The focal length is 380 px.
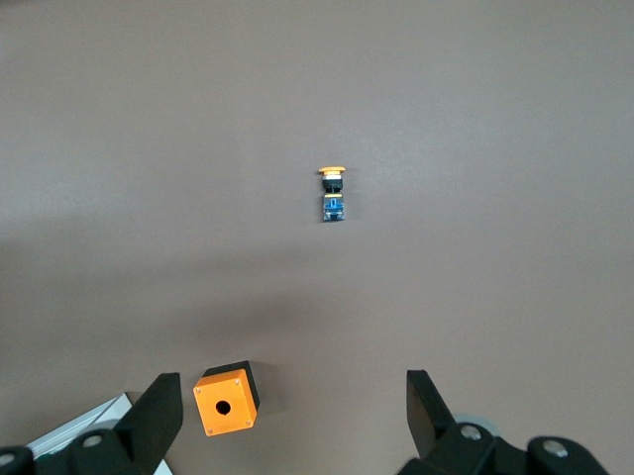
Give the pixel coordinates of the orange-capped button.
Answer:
(331, 194)

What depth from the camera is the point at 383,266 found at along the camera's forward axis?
590mm

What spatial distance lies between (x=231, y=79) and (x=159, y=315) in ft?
1.250

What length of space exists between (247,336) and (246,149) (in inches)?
11.47

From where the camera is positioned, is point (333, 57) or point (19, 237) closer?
point (333, 57)

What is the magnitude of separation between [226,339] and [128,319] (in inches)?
6.34

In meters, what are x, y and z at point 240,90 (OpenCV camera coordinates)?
(-0.117, -0.221, 0.568)

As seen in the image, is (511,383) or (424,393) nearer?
(424,393)

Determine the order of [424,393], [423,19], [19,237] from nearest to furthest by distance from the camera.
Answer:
1. [424,393]
2. [423,19]
3. [19,237]

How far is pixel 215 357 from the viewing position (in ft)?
2.009

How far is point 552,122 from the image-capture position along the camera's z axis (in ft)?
1.838

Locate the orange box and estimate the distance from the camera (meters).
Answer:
(226,398), 0.555 meters

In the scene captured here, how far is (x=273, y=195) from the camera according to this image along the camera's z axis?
58.3 centimetres

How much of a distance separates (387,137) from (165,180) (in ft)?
1.125

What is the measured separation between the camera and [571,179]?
0.568 metres

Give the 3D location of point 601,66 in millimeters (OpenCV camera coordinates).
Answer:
(409, -250, 550)

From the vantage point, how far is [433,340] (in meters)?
0.600

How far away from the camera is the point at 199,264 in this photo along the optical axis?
0.598m

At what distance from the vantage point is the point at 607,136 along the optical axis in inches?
22.04
